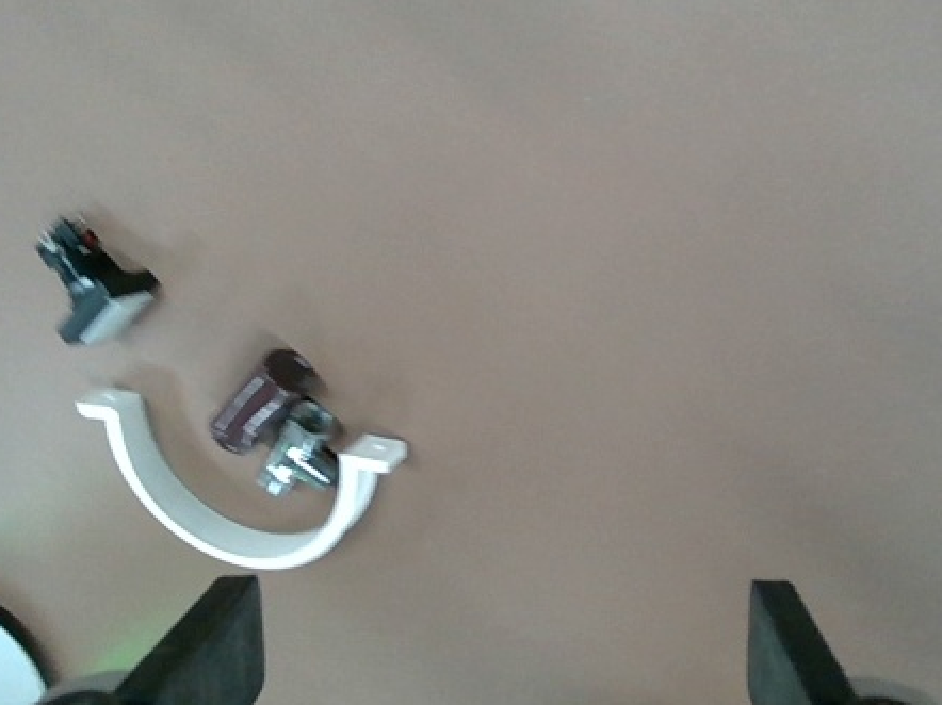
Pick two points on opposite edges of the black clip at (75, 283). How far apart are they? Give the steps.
True size ≈ 6.0 cm
Edge pixels: (39, 256), (131, 325)
Apparent size = √((131 − 39)² + (325 − 256)²) = 115 px
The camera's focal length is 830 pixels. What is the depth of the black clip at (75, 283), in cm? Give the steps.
Distance = focal length × true size ÷ apparent size = 830 × 6.0 ÷ 115 = 43.3 cm
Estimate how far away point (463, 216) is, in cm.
39.4
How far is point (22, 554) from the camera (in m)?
0.566
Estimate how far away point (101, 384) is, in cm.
49.3
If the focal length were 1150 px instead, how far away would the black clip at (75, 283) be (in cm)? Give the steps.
Distance = focal length × true size ÷ apparent size = 1150 × 6.0 ÷ 115 = 60.0 cm
